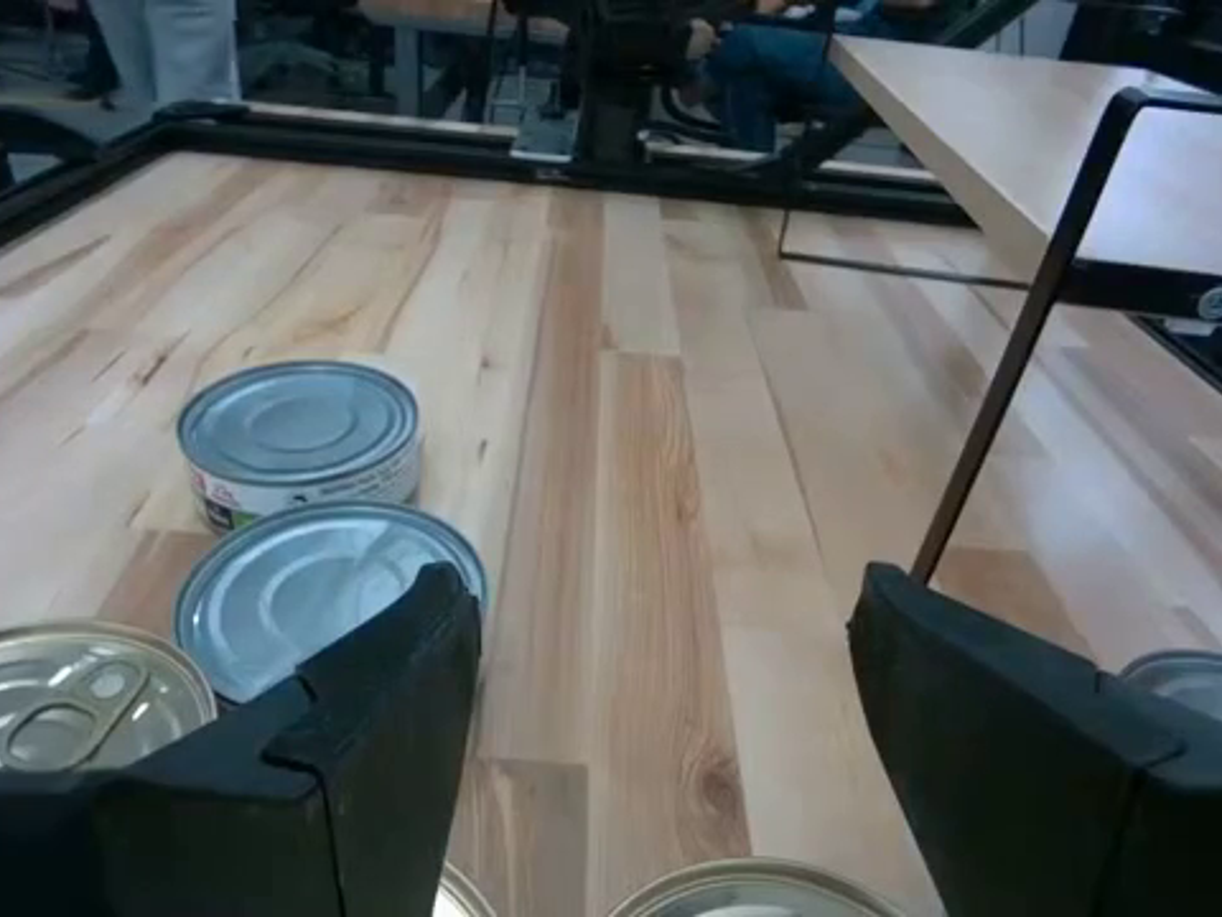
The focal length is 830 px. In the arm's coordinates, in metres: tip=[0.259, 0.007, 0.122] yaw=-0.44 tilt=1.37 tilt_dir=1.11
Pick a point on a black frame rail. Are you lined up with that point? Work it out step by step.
Black frame rail: at (1146, 291)
Spot straight below the gripper: below the picture
Offset right in the picture ≈ 0.166 m
Offset up in the picture ≈ 0.164 m
Picture right, in the arm's axes = (cos(yaw), sin(yaw)) = (cos(-0.44), sin(-0.44)) = (0.905, -0.426)
Picture up, in the arm's axes = (-sin(yaw), cos(yaw)) = (0.426, 0.905)
Move = offset right * picture right + offset up * picture up = 0.166 * (0.905, -0.426) + 0.164 * (0.426, 0.905) = (0.220, 0.078) m
Goal = tip + move = (0.259, 0.007) + (0.220, 0.078) = (0.479, 0.085) m
Length of the move = sqrt(0.220^2 + 0.078^2) = 0.233 m
Lined up (within 0.02 m)? 0.233 >= 0.02, so no
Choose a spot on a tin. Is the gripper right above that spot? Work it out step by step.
Tin: at (314, 569)
Spot straight below the gripper: below the picture
Offset right in the picture ≈ -0.100 m
Offset up in the picture ≈ 0.155 m
Picture right, in the arm's axes = (cos(yaw), sin(yaw)) = (cos(-0.44), sin(-0.44)) = (0.905, -0.426)
Picture up, in the arm's axes = (-sin(yaw), cos(yaw)) = (0.426, 0.905)
Move = offset right * picture right + offset up * picture up = -0.100 * (0.905, -0.426) + 0.155 * (0.426, 0.905) = (-0.024, 0.183) m
Goal = tip + move = (0.259, 0.007) + (-0.024, 0.183) = (0.235, 0.190) m
Length of the move = sqrt((-0.024)^2 + 0.183^2) = 0.185 m
Lined up (within 0.02 m)? 0.185 >= 0.02, so no
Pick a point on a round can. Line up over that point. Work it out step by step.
Round can: at (299, 434)
Spot straight below the gripper: below the picture
Offset right in the picture ≈ -0.134 m
Offset up in the picture ≈ 0.253 m
Picture right, in the arm's axes = (cos(yaw), sin(yaw)) = (cos(-0.44), sin(-0.44)) = (0.905, -0.426)
Picture up, in the arm's axes = (-sin(yaw), cos(yaw)) = (0.426, 0.905)
Move = offset right * picture right + offset up * picture up = -0.134 * (0.905, -0.426) + 0.253 * (0.426, 0.905) = (-0.013, 0.286) m
Goal = tip + move = (0.259, 0.007) + (-0.013, 0.286) = (0.246, 0.293) m
Length of the move = sqrt((-0.013)^2 + 0.286^2) = 0.286 m
Lined up before moving (within 0.02 m)? 0.286 >= 0.02, so no
